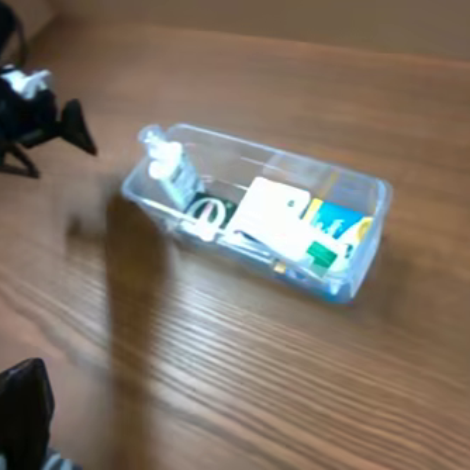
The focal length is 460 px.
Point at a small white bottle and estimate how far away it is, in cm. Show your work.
Location: (170, 169)
Edges: (148, 127), (188, 203)
Span in pixels = sqrt((188 - 148)^2 + (203 - 127)^2) = 86 px
Real span ≈ 11.7 cm
Distance = focal length * real span / span in pixels = 460 * 11.7 / 86 = 62.6 cm
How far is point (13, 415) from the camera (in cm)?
8.0
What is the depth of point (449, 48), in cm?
72.8
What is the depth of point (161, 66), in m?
0.88
